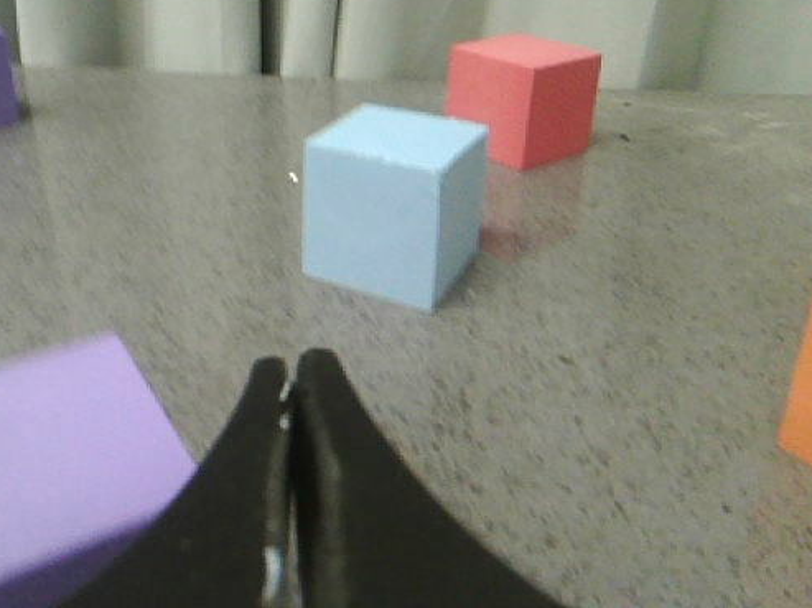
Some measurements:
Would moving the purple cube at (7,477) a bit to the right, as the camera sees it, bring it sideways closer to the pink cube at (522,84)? Yes.
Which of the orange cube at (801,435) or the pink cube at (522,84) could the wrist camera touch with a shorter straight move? The orange cube.
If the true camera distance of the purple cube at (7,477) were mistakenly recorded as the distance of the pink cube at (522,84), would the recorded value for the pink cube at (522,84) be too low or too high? Too low.
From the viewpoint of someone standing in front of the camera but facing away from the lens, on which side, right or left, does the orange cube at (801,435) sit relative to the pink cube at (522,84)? Right.
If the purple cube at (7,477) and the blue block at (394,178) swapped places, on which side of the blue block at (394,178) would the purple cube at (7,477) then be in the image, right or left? Right.
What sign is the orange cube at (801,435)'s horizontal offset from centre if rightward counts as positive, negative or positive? Positive.
